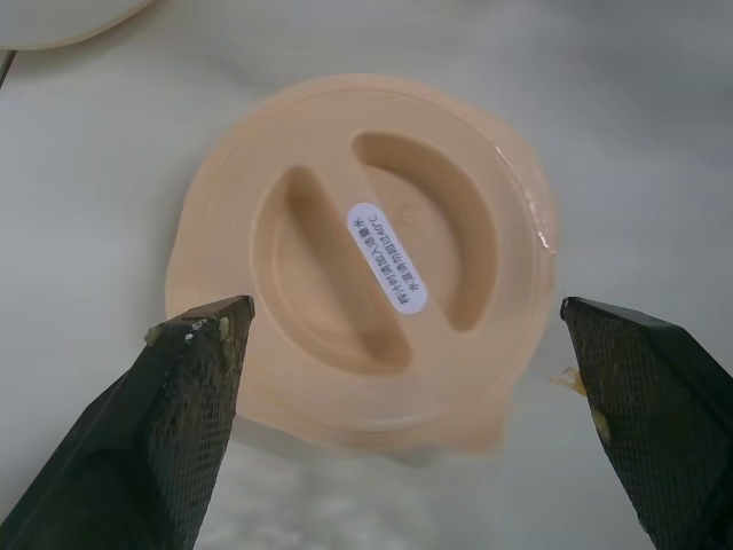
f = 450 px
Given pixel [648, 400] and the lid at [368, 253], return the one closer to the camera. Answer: Looks like pixel [648, 400].
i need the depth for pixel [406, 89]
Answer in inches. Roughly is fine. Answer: Roughly 6 in.
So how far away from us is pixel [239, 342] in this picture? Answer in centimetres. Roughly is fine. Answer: About 9 cm.
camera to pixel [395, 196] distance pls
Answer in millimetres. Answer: Approximately 152 mm.
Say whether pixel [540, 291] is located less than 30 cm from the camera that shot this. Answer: Yes.
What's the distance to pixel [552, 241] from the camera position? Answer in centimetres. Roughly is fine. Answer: It's about 15 cm away.
